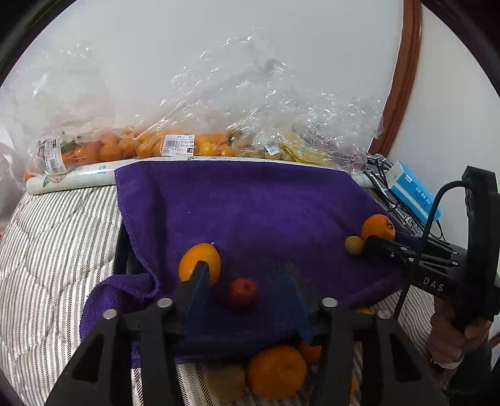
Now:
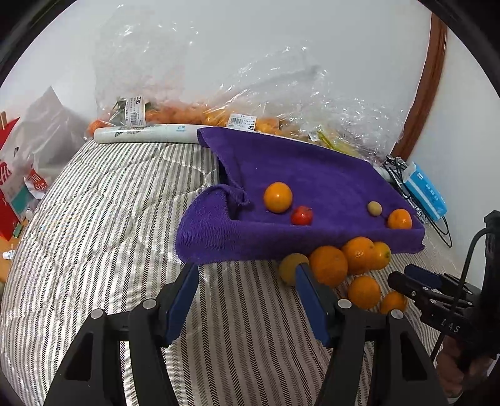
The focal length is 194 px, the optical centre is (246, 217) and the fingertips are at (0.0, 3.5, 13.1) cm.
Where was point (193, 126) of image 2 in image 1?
[115, 164]
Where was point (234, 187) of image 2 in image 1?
[137, 271]
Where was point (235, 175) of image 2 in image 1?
[146, 242]
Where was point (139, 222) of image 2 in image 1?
[58, 311]
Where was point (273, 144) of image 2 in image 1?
[214, 172]
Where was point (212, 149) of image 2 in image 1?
[121, 202]
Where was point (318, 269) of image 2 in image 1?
[260, 388]
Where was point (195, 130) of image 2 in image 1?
[113, 172]
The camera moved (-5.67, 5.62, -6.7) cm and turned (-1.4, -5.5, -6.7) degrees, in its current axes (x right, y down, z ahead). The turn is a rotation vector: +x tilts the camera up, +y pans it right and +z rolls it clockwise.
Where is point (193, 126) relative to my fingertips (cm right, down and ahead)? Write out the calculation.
Same point in image 1: (115, 164)
Lens distortion: too large to triangulate
Depth by eye: about 29.0 cm
Right of the camera: about -8.9 cm
Down from the camera: about -15.2 cm
Offset = (right, down, depth) - fingertips = (-8.9, -15.2, 29.0) - (0.0, 3.5, 13.1) = (-8.9, -18.7, 15.9) cm
Would the fingertips close on that exact spot? no
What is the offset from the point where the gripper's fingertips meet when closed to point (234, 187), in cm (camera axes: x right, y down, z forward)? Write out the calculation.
Same point in image 1: (137, 271)
Lens distortion: too large to triangulate
Depth by eye: about 19.7 cm
Right of the camera = (x - centre x) * depth / focal length = (234 - 246) * 19.7 / 194 = -1.2 cm
Down from the camera = (y - centre y) * depth / focal length = (187 - 217) * 19.7 / 194 = -3.0 cm
Offset = (right, down, depth) - fingertips = (-1.2, -3.0, 19.7) - (0.0, 3.5, 13.1) = (-1.2, -6.5, 6.6) cm
Would the fingertips close on that exact spot? no
